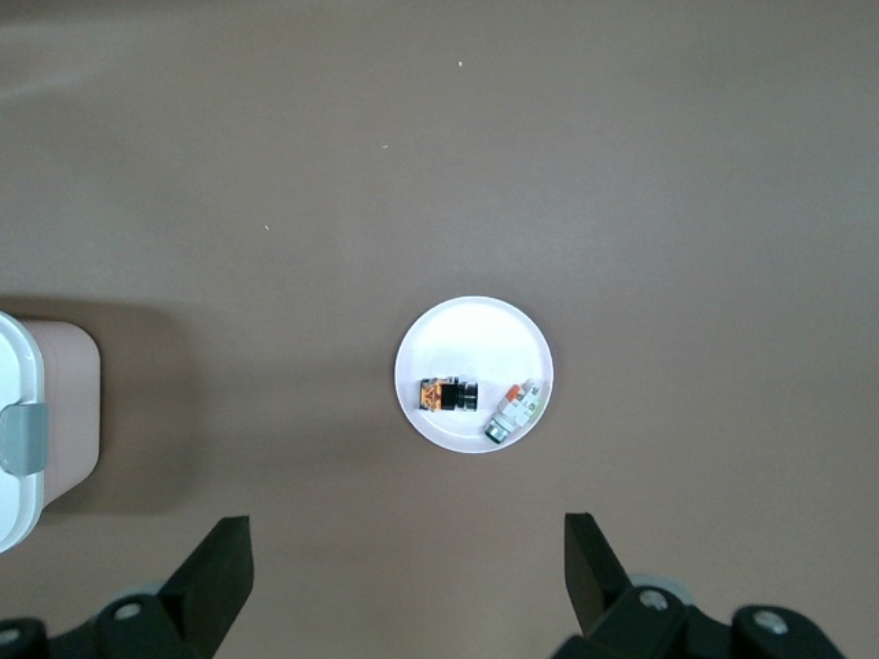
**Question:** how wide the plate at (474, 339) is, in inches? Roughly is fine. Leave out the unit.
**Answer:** 7

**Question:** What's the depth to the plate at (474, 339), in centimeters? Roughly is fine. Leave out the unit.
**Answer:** 63

